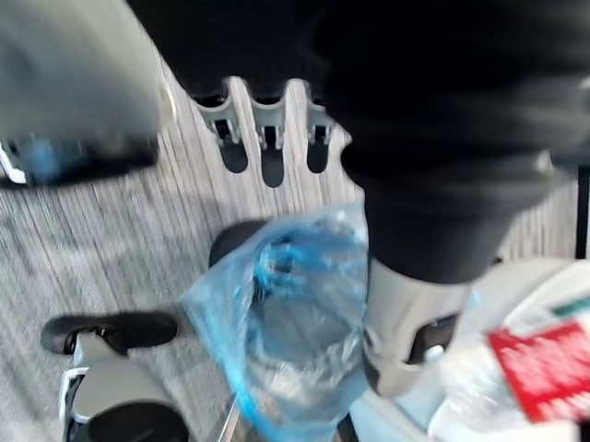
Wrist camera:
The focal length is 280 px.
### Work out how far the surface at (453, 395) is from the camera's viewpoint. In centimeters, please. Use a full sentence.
From where the picture was taken, the surface at (453, 395) is about 43.3 centimeters away.

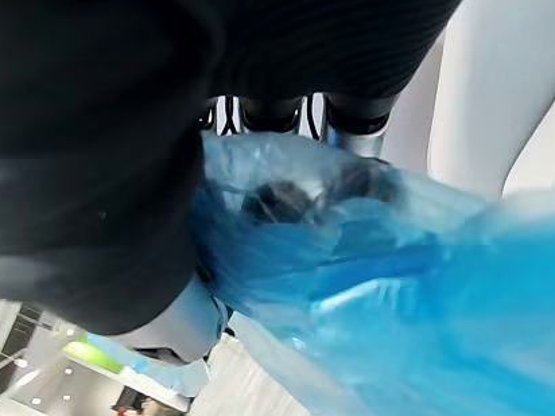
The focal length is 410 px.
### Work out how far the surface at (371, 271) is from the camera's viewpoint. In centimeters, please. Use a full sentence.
From where the picture was taken, the surface at (371, 271) is about 9.9 centimeters away.

